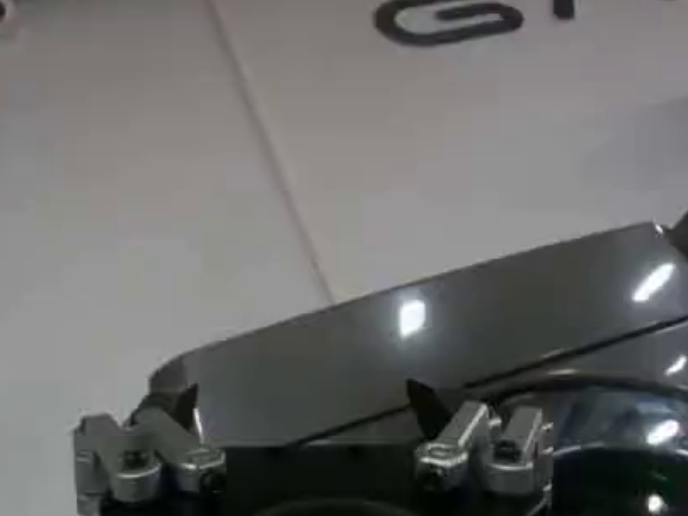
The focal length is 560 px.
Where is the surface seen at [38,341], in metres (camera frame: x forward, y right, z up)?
(1.265, -0.729, -0.199)

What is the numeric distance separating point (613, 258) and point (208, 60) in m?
1.63

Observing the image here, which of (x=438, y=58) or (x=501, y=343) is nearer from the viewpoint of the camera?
(x=501, y=343)

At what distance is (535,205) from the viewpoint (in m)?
1.62

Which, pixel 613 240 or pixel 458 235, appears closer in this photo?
pixel 613 240

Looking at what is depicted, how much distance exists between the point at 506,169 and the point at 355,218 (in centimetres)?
48.6

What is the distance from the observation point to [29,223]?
1.47 metres

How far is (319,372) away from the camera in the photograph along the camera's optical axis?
1.858ft

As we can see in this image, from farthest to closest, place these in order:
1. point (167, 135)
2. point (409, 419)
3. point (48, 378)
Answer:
point (167, 135)
point (48, 378)
point (409, 419)

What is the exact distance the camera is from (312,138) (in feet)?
5.65

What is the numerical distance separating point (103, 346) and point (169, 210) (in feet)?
1.43

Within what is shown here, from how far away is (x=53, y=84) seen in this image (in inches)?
71.46

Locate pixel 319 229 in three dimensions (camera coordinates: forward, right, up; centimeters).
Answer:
(151.9, -7.0, 7.7)

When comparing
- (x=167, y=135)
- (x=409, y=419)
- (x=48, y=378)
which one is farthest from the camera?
(x=167, y=135)

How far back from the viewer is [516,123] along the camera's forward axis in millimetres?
1817

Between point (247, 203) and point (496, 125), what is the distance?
0.82 m

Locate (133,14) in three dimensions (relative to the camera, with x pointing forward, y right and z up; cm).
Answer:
(206.8, -80.0, 92.6)

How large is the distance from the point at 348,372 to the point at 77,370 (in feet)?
3.01

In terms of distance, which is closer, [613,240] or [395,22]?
[613,240]

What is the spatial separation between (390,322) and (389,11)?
1.84 metres

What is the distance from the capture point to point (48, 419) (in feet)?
3.80

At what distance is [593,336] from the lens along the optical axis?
1.997 ft

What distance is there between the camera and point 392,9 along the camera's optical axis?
7.085 feet
